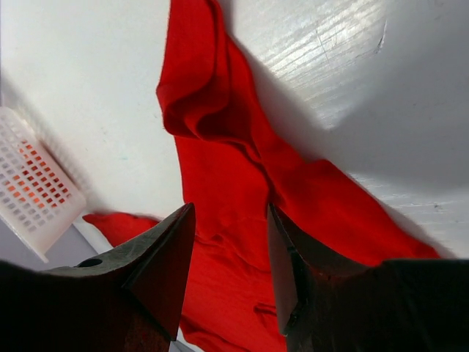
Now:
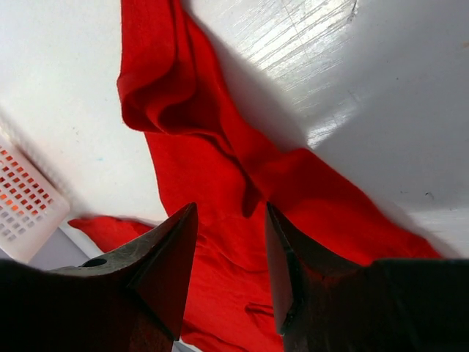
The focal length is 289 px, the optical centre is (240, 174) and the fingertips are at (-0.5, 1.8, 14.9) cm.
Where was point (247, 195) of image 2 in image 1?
[269, 199]
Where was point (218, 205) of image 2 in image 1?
[239, 207]
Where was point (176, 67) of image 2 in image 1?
[213, 80]
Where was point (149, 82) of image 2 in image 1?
[189, 93]
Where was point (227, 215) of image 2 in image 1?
[247, 217]
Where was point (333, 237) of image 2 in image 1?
[346, 242]
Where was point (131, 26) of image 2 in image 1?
[175, 42]
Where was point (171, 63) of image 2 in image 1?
[209, 77]
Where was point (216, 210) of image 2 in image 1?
[237, 212]
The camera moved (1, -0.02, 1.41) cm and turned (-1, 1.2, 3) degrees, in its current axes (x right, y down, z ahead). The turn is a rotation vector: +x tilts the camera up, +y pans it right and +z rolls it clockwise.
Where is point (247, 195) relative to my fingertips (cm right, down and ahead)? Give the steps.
In image 1: (269, 199)
Lens distortion: small
Without the rotation = (269, 199) rotated by (1, -1.2, -3) degrees = (264, 192)
Parallax in x = 264 - 247 = 17 px
Pixels from centre = 264 - 240 = 24 px
Depth = (focal length · move right - pixels from centre · move ahead) / parallax = (289 · 1 - 24 · 1.41) / 17 = (289 - 33.84) / 17 = 255.16 / 17 = 15.0 cm
Right of the camera = (x - centre x) · depth / focal length = (247 - 240) · 15.0 / 289 = 0.4 cm
Down from the camera = (y - centre y) · depth / focal length = (195 - 174) · 15.0 / 289 = 1.1 cm
Offset = (right, down, depth) - fingertips = (0.4, 1.1, 15.0) - (-0.5, 1.8, 14.9) = (0.9, -0.7, 0.1) cm
Between the fingers? maybe
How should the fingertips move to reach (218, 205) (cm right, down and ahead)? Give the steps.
In image 1: (239, 207)
Lens distortion: small
Without the rotation = (239, 207) rotated by (1, -1.2, -3) degrees = (235, 202)
Parallax in x = 235 - 218 = 17 px
Pixels from centre = 235 - 240 = -5 px
Depth = (focal length · move right - pixels from centre · move ahead) / parallax = (289 · 1 - (-5) · 1.41) / 17 = (289 - (-7.05)) / 17 = 296.05 / 17 = 17.4 cm
Right of the camera = (x - centre x) · depth / focal length = (218 - 240) · 17.4 / 289 = -1.3 cm
Down from the camera = (y - centre y) · depth / focal length = (205 - 174) · 17.4 / 289 = 1.9 cm
Offset = (right, down, depth) - fingertips = (-1.3, 1.9, 17.4) - (-0.5, 1.8, 14.9) = (-0.8, 0.1, 2.5) cm
Between the fingers? no
